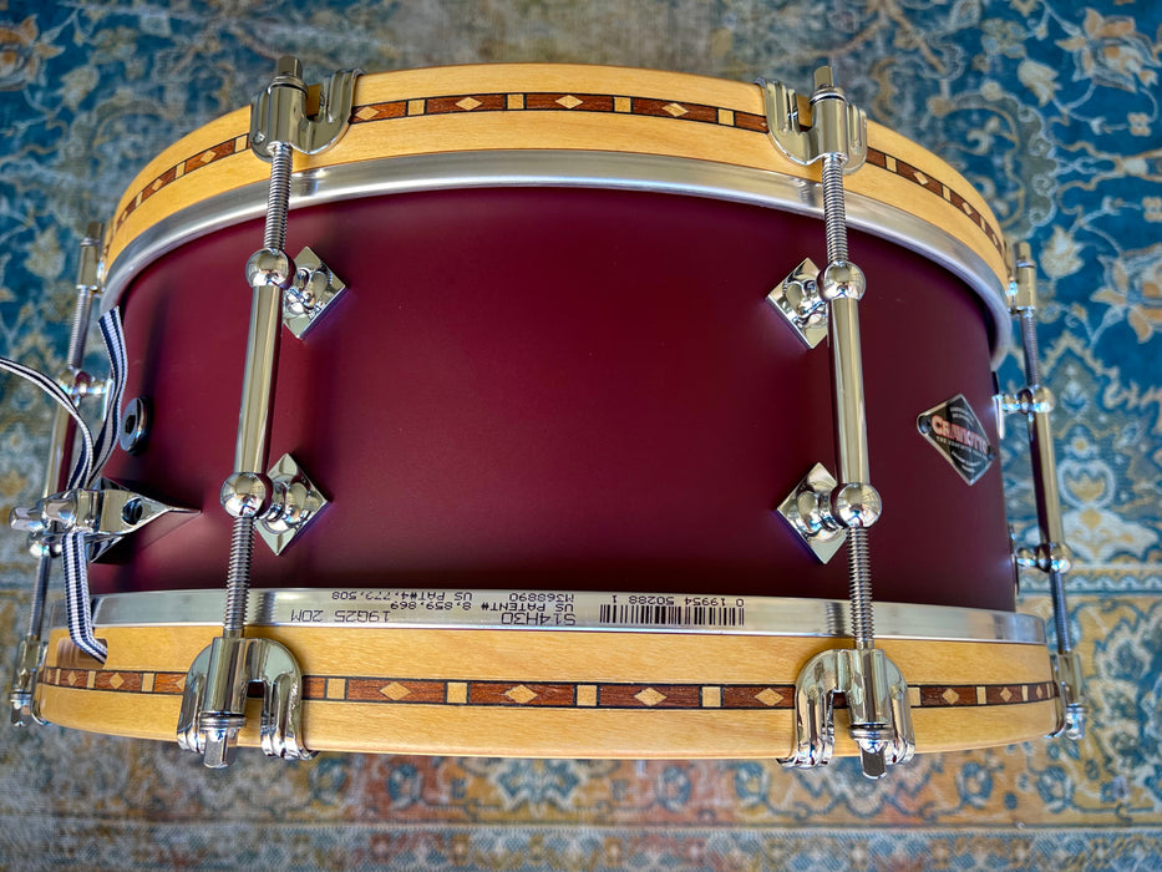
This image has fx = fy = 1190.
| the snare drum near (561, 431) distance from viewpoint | 0.44 m |
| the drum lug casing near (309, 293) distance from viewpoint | 0.45 m |
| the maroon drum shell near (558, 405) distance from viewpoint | 0.44 m |
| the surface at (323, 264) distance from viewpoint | 0.46 m |
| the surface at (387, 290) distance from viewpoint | 0.46 m |
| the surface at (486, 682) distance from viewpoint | 0.41 m |
